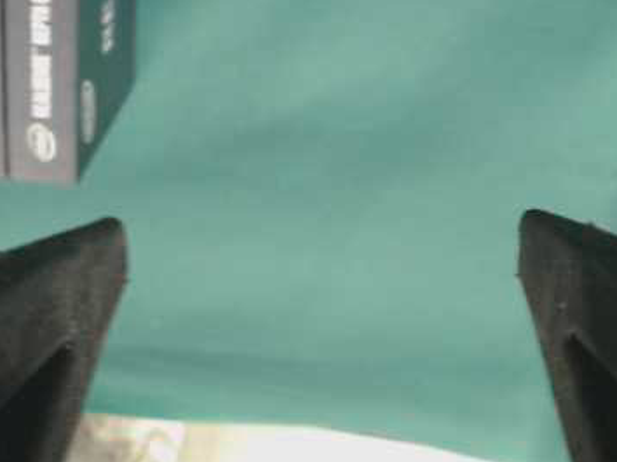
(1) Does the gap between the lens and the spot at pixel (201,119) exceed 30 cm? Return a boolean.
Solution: true
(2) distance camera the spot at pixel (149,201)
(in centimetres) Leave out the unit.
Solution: 44.6
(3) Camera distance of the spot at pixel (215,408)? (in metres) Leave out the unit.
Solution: 0.487
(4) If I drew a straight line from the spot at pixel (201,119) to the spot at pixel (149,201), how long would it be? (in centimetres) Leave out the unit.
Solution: 4.1
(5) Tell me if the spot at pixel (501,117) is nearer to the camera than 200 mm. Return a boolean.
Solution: false
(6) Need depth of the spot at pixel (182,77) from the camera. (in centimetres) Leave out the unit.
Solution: 42.3
